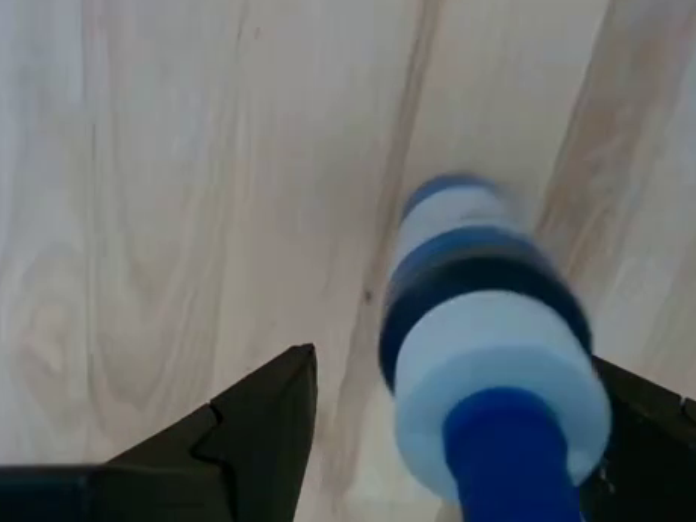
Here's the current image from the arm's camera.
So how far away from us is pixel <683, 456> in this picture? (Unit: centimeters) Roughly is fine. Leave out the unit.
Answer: 6
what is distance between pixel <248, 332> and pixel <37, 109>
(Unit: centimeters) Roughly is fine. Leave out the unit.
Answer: 10
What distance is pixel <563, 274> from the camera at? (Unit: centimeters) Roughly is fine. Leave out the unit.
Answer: 15
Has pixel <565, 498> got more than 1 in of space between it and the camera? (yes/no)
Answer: Yes
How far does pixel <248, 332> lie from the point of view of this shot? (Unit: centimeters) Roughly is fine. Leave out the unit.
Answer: 18
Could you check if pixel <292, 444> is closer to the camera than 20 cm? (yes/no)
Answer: Yes
